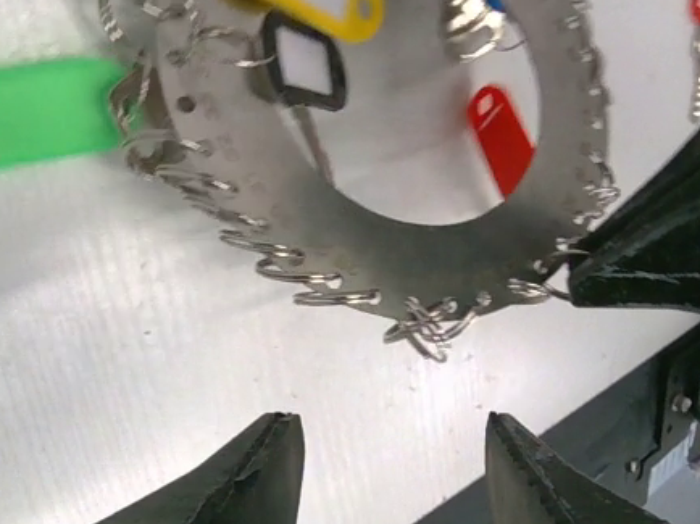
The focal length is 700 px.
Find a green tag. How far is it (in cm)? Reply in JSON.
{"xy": [20, 110], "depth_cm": 16.5}
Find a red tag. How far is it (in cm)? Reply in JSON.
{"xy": [500, 134], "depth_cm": 27.0}
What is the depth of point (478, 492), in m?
0.354
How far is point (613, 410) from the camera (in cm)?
42.6
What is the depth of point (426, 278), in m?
0.190
